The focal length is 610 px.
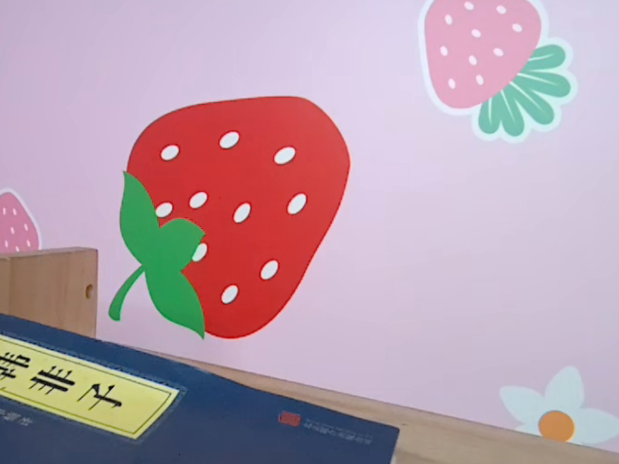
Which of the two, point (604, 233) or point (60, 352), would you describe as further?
point (604, 233)

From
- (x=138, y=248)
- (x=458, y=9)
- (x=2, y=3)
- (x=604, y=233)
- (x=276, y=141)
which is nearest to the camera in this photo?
(x=604, y=233)

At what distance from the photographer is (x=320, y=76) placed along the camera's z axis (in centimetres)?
42.9

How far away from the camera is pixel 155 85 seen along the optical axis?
1.538 feet

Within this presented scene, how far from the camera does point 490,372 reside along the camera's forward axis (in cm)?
39.6

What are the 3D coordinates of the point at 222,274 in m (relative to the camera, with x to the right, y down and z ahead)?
(-0.068, 0.031, 0.453)

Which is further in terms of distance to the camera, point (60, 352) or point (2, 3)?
point (2, 3)

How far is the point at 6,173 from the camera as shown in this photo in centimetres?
51.5

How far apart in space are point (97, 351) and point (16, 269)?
0.260 ft

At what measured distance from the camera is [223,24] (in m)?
0.452

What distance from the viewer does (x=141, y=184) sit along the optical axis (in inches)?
18.67

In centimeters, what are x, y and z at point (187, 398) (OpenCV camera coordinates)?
(-4.3, 5.5, 20.5)

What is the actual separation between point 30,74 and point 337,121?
27.1 cm

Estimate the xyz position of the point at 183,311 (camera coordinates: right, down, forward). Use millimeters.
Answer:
(-101, 59, 464)

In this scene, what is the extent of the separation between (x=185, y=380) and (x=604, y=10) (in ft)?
0.991

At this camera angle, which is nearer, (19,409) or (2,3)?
(19,409)

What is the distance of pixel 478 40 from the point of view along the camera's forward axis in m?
0.400

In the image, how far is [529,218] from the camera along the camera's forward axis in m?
0.390

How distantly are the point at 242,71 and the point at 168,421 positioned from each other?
0.305 metres

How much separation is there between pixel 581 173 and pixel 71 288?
29.2 centimetres

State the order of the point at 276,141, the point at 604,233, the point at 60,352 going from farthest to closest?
the point at 276,141 > the point at 604,233 > the point at 60,352

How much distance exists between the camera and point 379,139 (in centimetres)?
41.7

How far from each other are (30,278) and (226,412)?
5.70 inches
